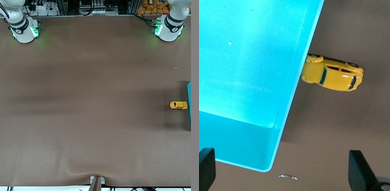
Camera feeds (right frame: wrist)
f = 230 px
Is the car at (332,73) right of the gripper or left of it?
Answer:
Right.
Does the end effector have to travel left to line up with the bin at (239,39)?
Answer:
Yes.
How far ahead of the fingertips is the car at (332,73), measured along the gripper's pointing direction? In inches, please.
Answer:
8.1 inches.
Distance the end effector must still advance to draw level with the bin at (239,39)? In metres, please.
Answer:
0.225 metres.
